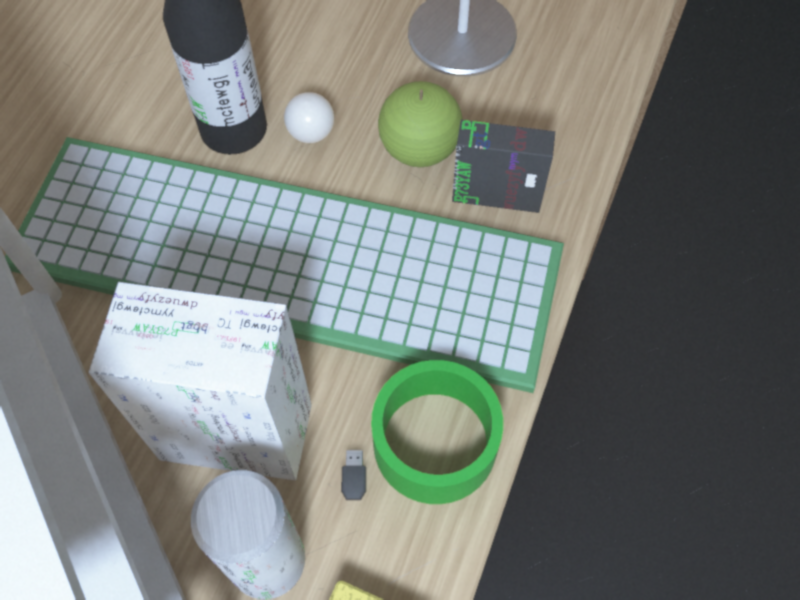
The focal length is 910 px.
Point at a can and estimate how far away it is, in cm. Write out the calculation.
Position in the image: (249, 534)
Endpoints: (218, 565), (283, 503)
Size in the image = √((283 - 218)² + (565 - 503)²) = 90 px
Physical size ≈ 4.9 cm
Depth = focal length × physical size / size in the image = 910 × 4.9 / 90 = 49.5 cm
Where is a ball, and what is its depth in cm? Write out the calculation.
Position in the image: (309, 117)
Endpoints: (291, 99), (326, 135)
Size in the image = √((326 - 291)² + (135 - 99)²) = 50 px
Physical size ≈ 4.1 cm
Depth = focal length × physical size / size in the image = 910 × 4.1 / 50 = 74.6 cm
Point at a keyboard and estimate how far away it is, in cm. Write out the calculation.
Position in the image: (300, 258)
Endpoints: (30, 207), (548, 318)
Size in the image = √((548 - 30)² + (318 - 207)²) = 530 px
Physical size ≈ 43.2 cm
Depth = focal length × physical size / size in the image = 910 × 43.2 / 530 = 74.2 cm
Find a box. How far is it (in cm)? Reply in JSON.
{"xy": [206, 378], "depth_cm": 51.4}
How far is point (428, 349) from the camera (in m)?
0.691
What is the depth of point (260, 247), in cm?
73.2
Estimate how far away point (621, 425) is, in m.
1.347
